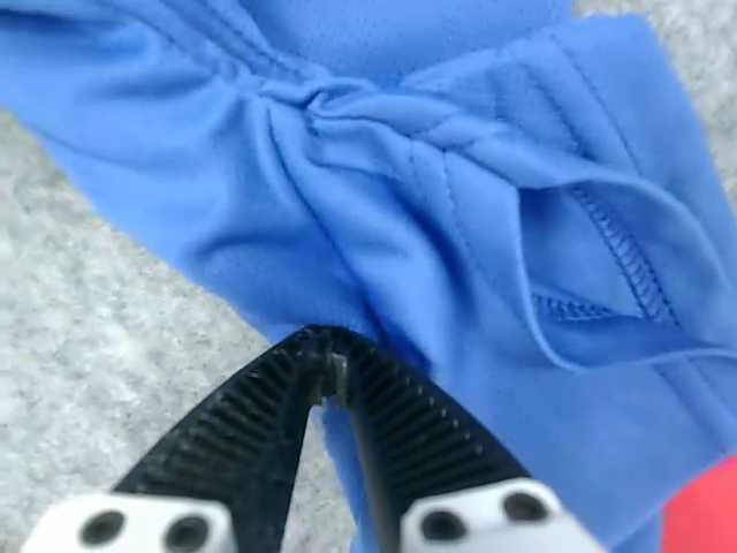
Given the point at (x=116, y=68) and the point at (x=233, y=308), return the one farther from the camera.
Answer:
The point at (x=233, y=308) is further away.
camera to the point at (x=71, y=517) distance pls
Answer:
I'd estimate 7.3 centimetres.
In this picture, how far from the camera is the point at (x=329, y=426)?
Answer:
I'd say 14.7 centimetres.
Next: the point at (x=321, y=133) or the point at (x=184, y=307), which is closer to the camera?
Answer:
The point at (x=321, y=133) sits closer.
Estimate, in the real 3D scene, the distance from the point at (x=116, y=68) to the point at (x=71, y=517).
Answer:
My estimate is 8.2 centimetres.
Tell me how far into the scene the point at (x=173, y=177) sits, measured from the camera.
Answer:
Somewhere near 11.4 centimetres.
